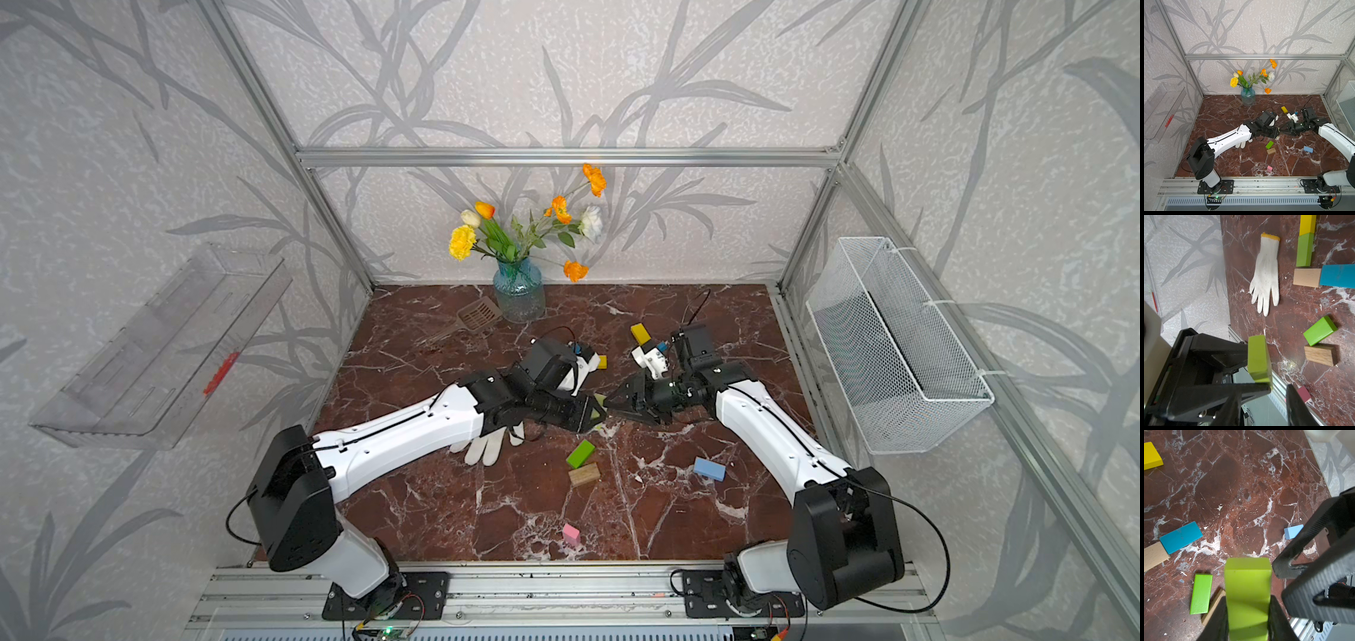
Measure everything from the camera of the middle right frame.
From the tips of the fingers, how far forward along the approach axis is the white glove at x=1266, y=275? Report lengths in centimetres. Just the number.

29.2

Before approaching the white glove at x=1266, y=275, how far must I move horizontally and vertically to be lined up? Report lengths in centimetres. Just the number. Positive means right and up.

0.6, 4.6

